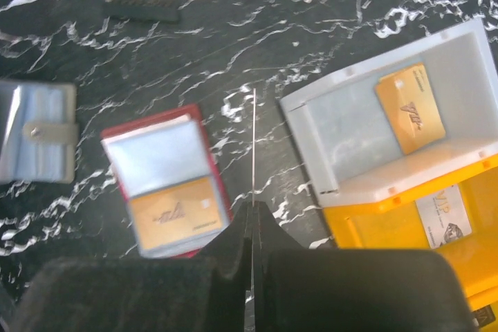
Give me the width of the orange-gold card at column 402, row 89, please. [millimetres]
57
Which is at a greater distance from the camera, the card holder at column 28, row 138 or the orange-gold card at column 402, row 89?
orange-gold card
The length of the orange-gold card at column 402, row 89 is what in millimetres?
88
